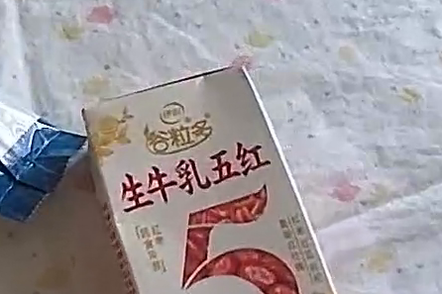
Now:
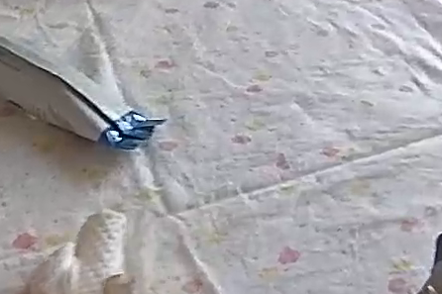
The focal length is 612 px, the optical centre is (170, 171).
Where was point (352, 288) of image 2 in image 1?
out of view
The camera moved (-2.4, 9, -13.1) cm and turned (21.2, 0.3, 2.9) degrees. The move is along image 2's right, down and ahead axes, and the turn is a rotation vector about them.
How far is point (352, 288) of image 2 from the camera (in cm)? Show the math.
Same point in image 1: out of view, so can't triangulate
Estimated depth ≈ 27.1 cm
